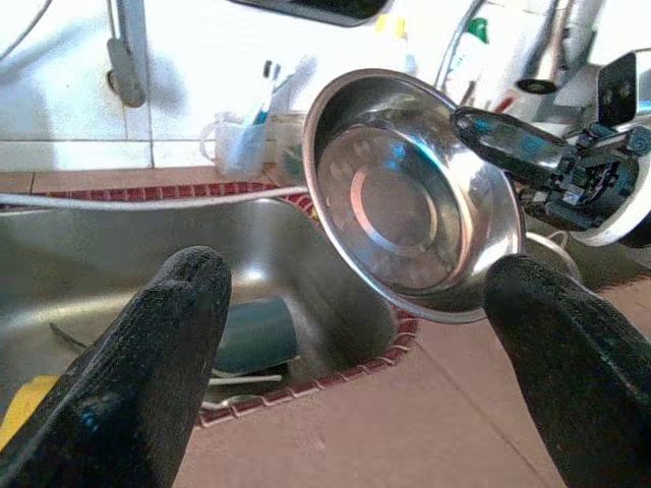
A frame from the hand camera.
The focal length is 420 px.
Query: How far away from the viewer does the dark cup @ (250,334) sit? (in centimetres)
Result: Looks like 44.2 centimetres.
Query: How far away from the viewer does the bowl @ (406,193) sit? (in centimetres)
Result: Looks like 24.3 centimetres.
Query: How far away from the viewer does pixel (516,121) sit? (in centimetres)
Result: Looks like 24.5 centimetres.
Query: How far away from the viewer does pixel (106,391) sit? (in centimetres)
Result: Looks like 5.6 centimetres.
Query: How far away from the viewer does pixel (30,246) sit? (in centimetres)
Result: Looks like 44.1 centimetres.
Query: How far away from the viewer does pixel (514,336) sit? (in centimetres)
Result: Looks like 8.9 centimetres.
